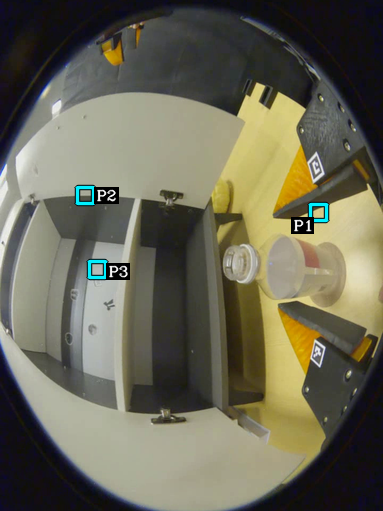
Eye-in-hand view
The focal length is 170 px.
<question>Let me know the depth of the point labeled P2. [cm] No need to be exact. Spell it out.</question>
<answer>forty centimetres</answer>
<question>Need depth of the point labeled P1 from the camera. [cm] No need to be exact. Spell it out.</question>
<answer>twenty-two centimetres</answer>
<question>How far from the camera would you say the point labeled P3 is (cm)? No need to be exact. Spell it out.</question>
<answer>fifty-eight centimetres</answer>
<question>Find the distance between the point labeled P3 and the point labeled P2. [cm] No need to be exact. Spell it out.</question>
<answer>thirty-one centimetres</answer>
